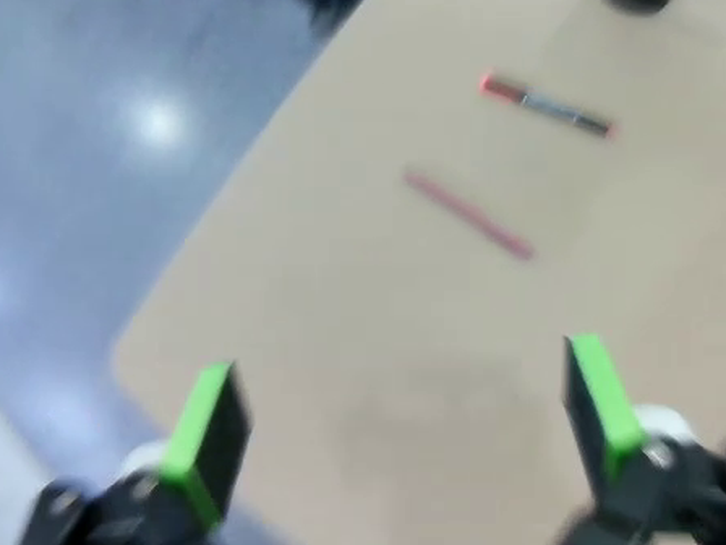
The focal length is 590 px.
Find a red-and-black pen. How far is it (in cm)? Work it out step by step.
Location: (491, 85)
Edges: (481, 80), (613, 130)
Span in pixels = √((613 - 481)² + (130 - 80)²) = 141 px
Actual span ≈ 13.8 cm
Distance from the camera = focal length · actual span / span in pixels = 590 · 13.8 / 141 = 57.7 cm
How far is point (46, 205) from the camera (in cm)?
186.4
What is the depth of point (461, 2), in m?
0.610
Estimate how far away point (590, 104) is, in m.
0.544
